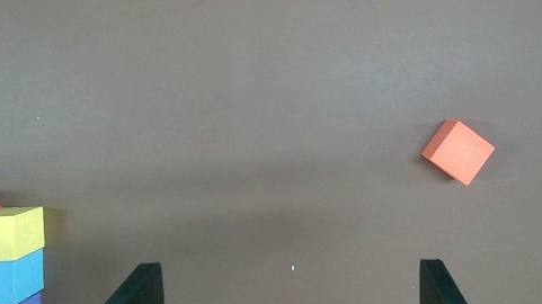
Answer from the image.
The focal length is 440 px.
Query: In a mirror-image copy of the picture, is the orange cube at 456,150 farther left than the yellow block at 6,234?
Result: Yes.
Query: If the orange cube at 456,150 and the yellow block at 6,234 were packed into a tray keeping their left-to-right order from the photo, which end would the orange cube at 456,150 go in, left or right?
Result: Right.
Query: If you convert top-origin pixel y to y-up coordinates using y' = height - y, which has the larger y', the orange cube at 456,150 or the yellow block at 6,234?
Result: The orange cube.
